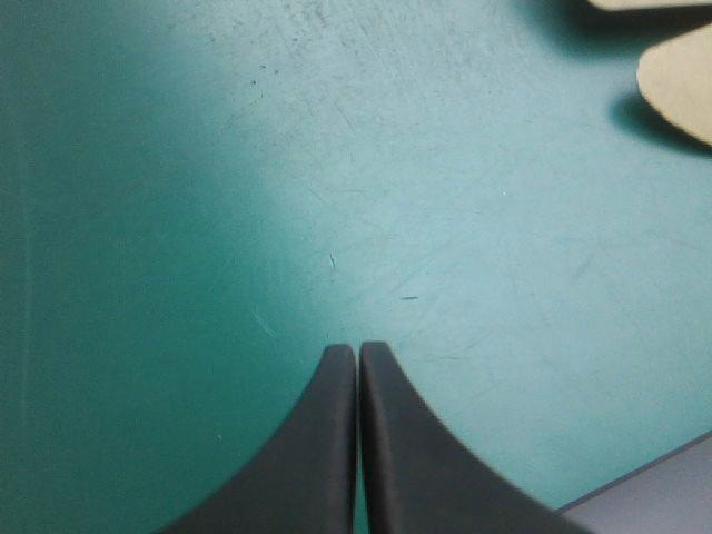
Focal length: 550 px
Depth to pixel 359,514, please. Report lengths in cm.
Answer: approximately 27.7 cm
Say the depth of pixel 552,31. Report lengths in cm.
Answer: approximately 36.8 cm
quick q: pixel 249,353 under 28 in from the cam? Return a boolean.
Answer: true
